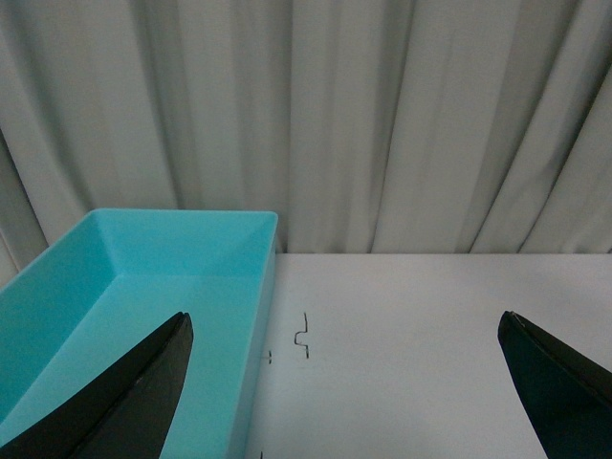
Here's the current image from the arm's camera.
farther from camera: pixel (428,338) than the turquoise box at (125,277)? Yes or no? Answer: no
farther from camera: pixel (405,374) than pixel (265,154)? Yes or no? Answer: no
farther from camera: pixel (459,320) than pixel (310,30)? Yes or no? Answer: yes
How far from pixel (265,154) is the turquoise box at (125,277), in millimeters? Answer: 256 mm
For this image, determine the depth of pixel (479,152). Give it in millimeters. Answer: 475 mm
